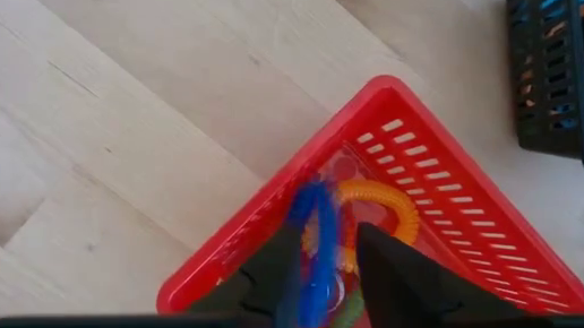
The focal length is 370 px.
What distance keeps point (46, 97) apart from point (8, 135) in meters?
0.02

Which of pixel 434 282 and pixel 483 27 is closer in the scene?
pixel 434 282

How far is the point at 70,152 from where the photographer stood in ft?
0.55

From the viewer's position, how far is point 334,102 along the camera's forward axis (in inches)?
7.26

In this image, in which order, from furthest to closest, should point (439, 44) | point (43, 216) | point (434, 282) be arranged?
1. point (439, 44)
2. point (43, 216)
3. point (434, 282)

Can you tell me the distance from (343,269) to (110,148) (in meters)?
0.12

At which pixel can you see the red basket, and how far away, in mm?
[449, 177], 143 mm

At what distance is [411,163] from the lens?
6.16 inches

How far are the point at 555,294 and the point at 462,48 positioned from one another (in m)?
0.13

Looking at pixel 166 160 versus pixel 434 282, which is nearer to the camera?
pixel 434 282

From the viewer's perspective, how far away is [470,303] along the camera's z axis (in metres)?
0.06

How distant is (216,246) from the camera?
11.8 centimetres

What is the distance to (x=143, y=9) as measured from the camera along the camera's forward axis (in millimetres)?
173

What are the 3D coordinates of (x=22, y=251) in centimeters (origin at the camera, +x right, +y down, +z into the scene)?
(-11.9, 3.9, 16.1)

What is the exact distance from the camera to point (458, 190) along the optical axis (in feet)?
0.48

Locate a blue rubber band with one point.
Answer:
(315, 240)

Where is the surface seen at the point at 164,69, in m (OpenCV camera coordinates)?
(-0.059, -0.044, 0.173)

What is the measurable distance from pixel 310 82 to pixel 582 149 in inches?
4.68

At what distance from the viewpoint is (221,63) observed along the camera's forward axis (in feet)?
0.58
